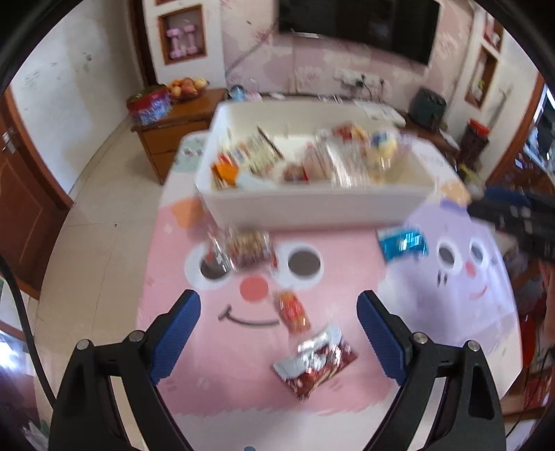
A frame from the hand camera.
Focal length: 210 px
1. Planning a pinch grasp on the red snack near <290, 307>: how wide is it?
Width-wise, the red snack near <290, 307> comes in at 28 mm.
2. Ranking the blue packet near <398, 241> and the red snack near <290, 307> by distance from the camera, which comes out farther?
Seen from the camera, of the blue packet near <398, 241> and the red snack near <290, 307> the further one is the blue packet.
